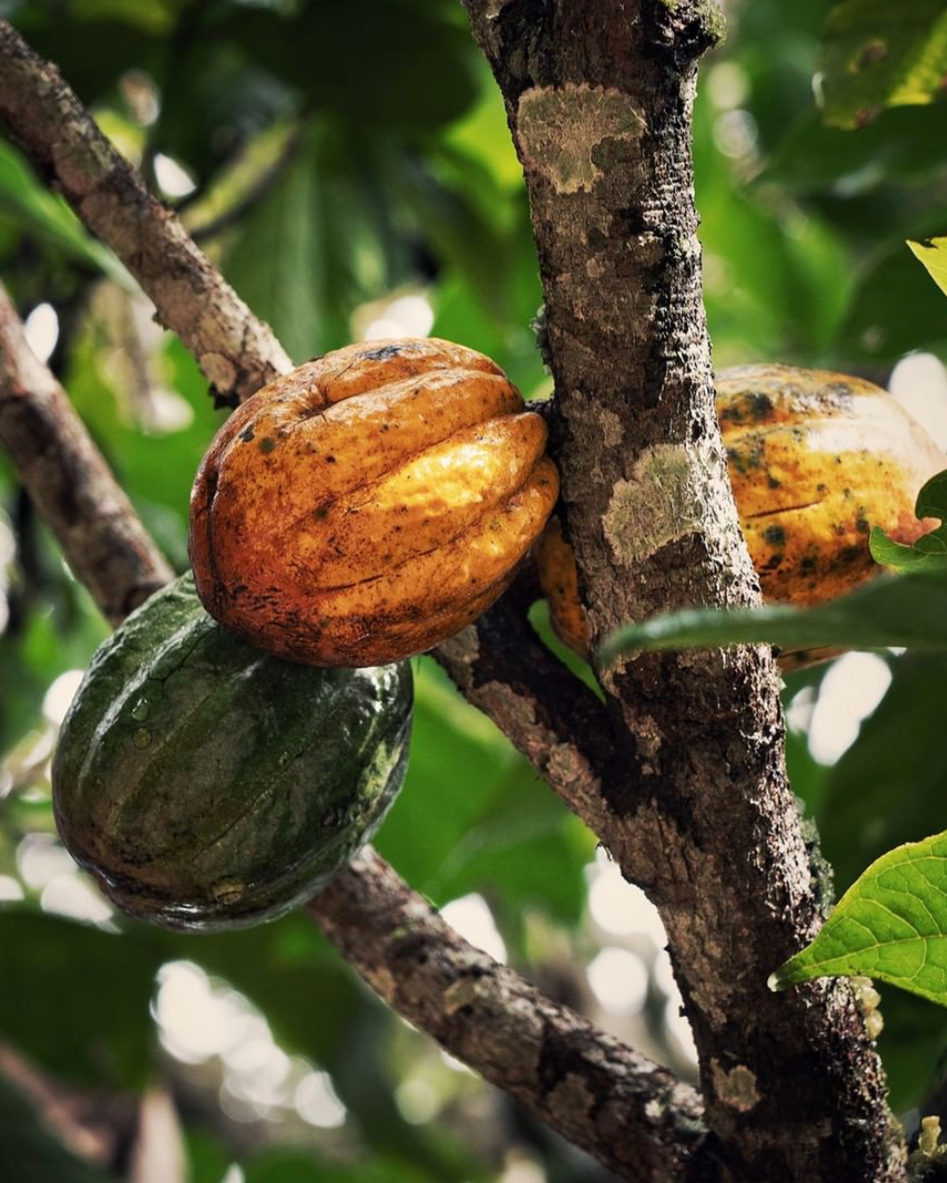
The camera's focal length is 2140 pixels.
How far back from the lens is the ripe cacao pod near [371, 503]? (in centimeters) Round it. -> 66 centimetres.
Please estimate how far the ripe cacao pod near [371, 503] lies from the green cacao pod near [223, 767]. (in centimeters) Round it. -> 12 centimetres.
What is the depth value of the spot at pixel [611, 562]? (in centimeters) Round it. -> 67 centimetres.
